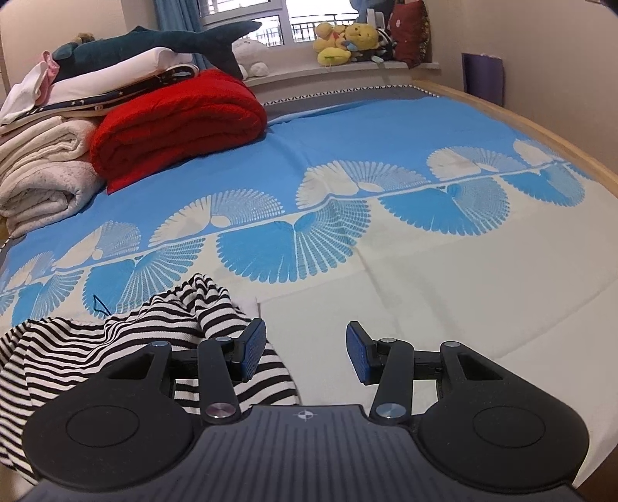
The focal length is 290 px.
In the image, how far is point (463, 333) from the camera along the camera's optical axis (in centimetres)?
27.6

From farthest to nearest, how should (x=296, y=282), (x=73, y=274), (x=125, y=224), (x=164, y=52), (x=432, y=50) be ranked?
(x=432, y=50)
(x=164, y=52)
(x=125, y=224)
(x=73, y=274)
(x=296, y=282)

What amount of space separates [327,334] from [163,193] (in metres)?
0.590

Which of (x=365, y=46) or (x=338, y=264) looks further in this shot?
(x=365, y=46)

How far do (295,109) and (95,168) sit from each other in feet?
2.516

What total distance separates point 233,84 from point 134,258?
0.619 meters

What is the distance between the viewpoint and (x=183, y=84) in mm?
710

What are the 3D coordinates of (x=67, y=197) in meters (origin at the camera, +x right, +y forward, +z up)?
(-0.807, 0.708, 0.206)

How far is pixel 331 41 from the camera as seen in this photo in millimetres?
1162

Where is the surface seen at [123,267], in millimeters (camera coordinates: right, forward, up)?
(-343, 463, -16)

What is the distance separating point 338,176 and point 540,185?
460mm

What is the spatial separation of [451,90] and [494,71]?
10.92 inches

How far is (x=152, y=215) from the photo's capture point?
59.1 centimetres

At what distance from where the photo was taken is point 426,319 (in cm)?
29.9

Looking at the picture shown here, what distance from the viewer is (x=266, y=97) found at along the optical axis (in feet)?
3.847

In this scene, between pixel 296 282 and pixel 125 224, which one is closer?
pixel 296 282

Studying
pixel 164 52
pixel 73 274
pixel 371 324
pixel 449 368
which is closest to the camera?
pixel 449 368

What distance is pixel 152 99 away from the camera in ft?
2.181

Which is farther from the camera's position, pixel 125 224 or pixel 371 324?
pixel 125 224

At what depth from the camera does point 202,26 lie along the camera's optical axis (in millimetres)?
1395

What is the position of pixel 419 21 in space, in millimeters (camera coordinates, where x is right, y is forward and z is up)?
(552, 981, 1169)

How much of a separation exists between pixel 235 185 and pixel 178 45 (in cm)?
62.8

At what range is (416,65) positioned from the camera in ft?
3.791
